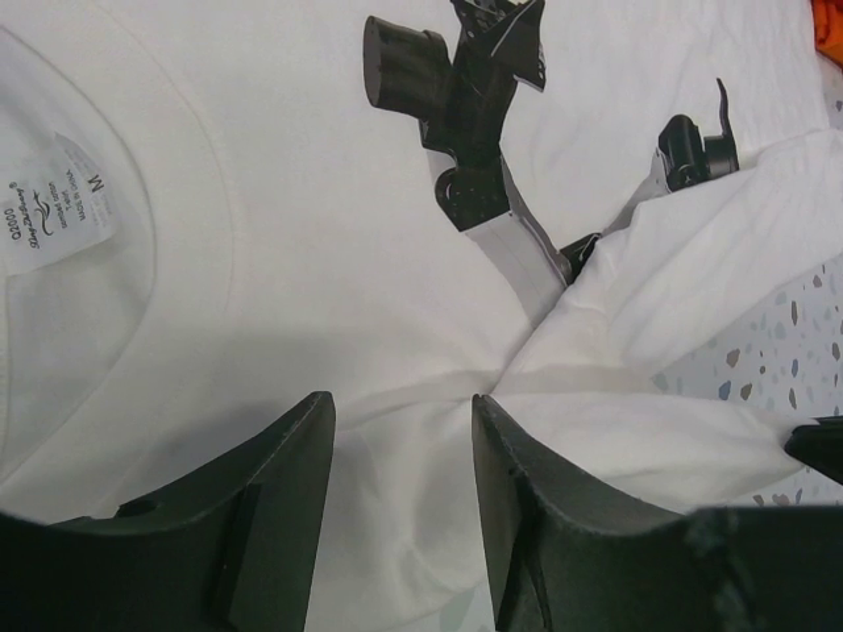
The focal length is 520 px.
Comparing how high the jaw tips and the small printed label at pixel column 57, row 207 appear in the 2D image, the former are lower.
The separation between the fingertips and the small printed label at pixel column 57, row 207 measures 106mm.
